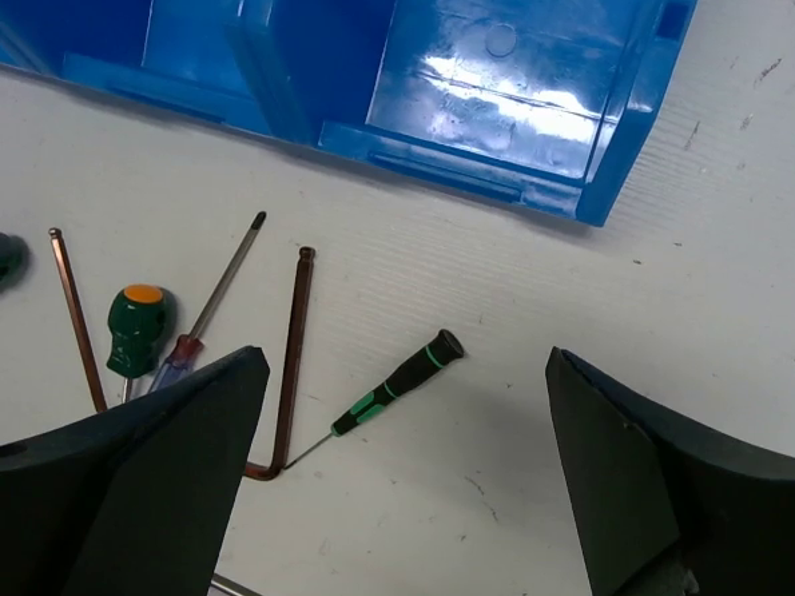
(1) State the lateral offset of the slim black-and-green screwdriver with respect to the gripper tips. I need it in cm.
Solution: 1.5 cm right to line up with the slim black-and-green screwdriver.
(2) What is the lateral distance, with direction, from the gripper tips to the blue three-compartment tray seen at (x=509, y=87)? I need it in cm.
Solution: It's 4.9 cm right.
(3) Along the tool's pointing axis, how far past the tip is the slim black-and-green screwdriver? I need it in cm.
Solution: 8.4 cm ahead.
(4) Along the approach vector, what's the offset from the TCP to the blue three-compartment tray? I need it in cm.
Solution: Approximately 18.3 cm.
